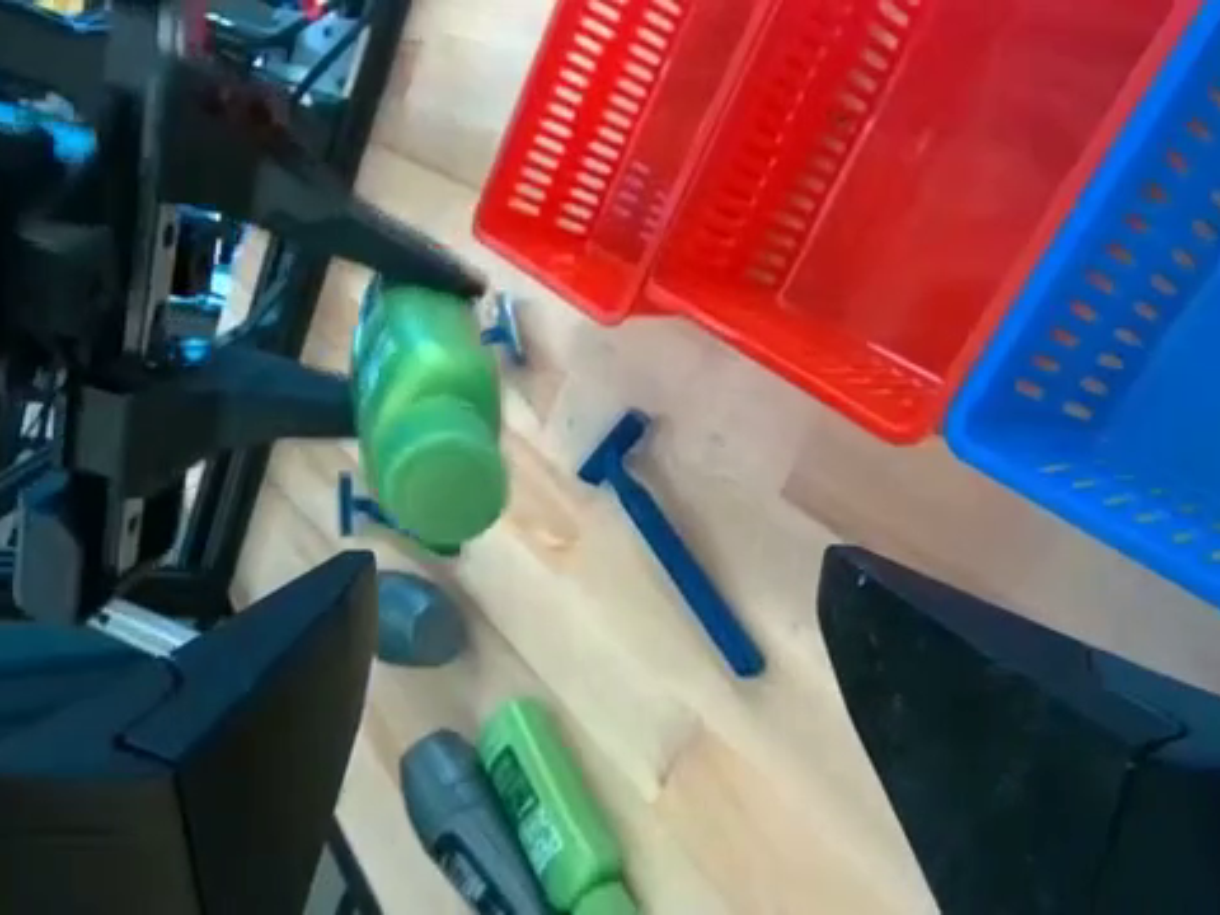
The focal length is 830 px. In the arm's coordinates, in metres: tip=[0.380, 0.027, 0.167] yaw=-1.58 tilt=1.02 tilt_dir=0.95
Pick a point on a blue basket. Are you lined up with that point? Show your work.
Blue basket: at (1155, 407)
Spot straight below the gripper: (1112, 592)
Error right in the picture ≈ 0.015 m
Error up in the picture ≈ 0.046 m
Picture right, in the arm's axes = (cos(yaw), sin(yaw)) = (cos(-1.58), sin(-1.58)) = (-0.009, -1.000)
Picture up, in the arm's axes = (-sin(yaw), cos(yaw)) = (1.000, -0.009)
Move = error right · picture right + error up · picture up = 0.015 · (-0.009, -1.000) + 0.046 · (1.000, -0.009) = (0.046, -0.015) m
Goal = tip + move = (0.380, 0.027) + (0.046, -0.015) = (0.426, 0.012) m
Length of the move = √(0.046² + (-0.015)²) = 0.048 m
Lined up (within 0.02 m)? 0.048 ≥ 0.02, so no
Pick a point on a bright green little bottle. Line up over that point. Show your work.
Bright green little bottle: at (425, 367)
Spot straight below the gripper: (1112, 592)
Error right in the picture ≈ -0.046 m
Error up in the picture ≈ 0.041 m
Picture right, in the arm's axes = (cos(yaw), sin(yaw)) = (cos(-1.58), sin(-1.58)) = (-0.009, -1.000)
Picture up, in the arm's axes = (-sin(yaw), cos(yaw)) = (1.000, -0.009)
Move = error right · picture right + error up · picture up = -0.046 · (-0.009, -1.000) + 0.041 · (1.000, -0.009) = (0.041, 0.046) m
Goal = tip + move = (0.380, 0.027) + (0.041, 0.046) = (0.421, 0.073) m
Length of the move = √(0.041² + 0.046²) = 0.062 m
Lined up before the move (within 0.02 m)? 0.062 ≥ 0.02, so no
